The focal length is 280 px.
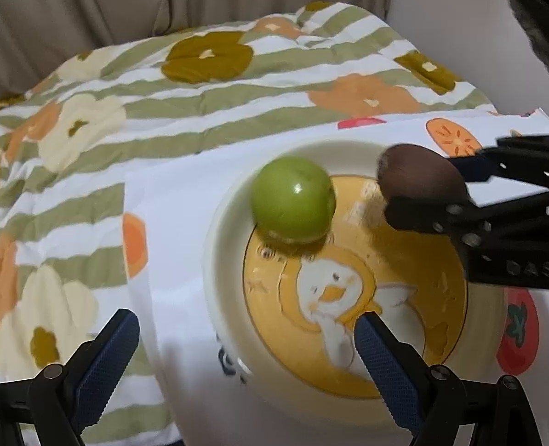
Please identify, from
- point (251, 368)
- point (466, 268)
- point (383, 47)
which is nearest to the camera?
point (466, 268)

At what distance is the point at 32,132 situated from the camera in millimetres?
520

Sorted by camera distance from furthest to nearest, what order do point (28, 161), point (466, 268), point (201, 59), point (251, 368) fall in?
1. point (201, 59)
2. point (28, 161)
3. point (251, 368)
4. point (466, 268)

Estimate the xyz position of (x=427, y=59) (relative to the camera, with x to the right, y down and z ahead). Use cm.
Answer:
(52.2, -54.5, 72.7)

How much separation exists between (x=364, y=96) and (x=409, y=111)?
112mm

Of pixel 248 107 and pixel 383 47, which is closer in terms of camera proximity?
pixel 248 107

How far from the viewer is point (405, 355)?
0.08 metres

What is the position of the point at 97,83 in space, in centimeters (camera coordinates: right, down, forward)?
(-49.1, -40.8, 62.2)

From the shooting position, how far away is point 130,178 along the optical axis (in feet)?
0.78

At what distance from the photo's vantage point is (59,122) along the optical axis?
1.769 ft

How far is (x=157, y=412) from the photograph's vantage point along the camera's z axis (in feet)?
1.09

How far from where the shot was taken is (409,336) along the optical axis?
0.487 feet

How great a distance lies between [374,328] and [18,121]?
1049mm

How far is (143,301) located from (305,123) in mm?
463

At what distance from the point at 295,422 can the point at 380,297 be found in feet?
0.29

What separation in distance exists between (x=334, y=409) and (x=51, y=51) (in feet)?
4.26

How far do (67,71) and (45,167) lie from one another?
1.775ft

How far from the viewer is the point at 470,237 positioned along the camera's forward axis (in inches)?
3.80

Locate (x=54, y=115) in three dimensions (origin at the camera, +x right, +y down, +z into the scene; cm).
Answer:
(-57.6, -29.9, 54.6)

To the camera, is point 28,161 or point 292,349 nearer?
point 292,349

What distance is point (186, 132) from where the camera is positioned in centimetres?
54.1

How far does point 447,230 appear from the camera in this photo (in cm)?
11.4
